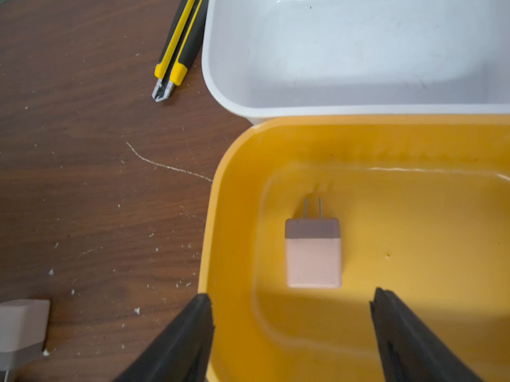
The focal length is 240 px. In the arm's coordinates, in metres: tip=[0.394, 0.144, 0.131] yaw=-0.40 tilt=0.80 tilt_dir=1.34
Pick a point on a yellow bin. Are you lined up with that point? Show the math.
Yellow bin: at (471, 203)
Where the gripper would land if lowered straight down: (306, 284)
Gap right in the picture ≈ 0.129 m
Gap up in the picture ≈ 0.056 m
Picture right, in the arm's axes = (cos(yaw), sin(yaw)) = (cos(-0.40), sin(-0.40)) = (0.921, -0.389)
Picture up, in the arm's axes = (-sin(yaw), cos(yaw)) = (0.389, 0.921)
Move = gap right × picture right + gap up × picture up = 0.129 × (0.921, -0.389) + 0.056 × (0.389, 0.921) = (0.141, 0.001) m
New position = tip + move = (0.394, 0.144) + (0.141, 0.001) = (0.535, 0.145) m
Length of the move = √(0.141² + 0.001²) = 0.141 m
Lined up (within 0.02 m)? 0.141 ≥ 0.02, so no
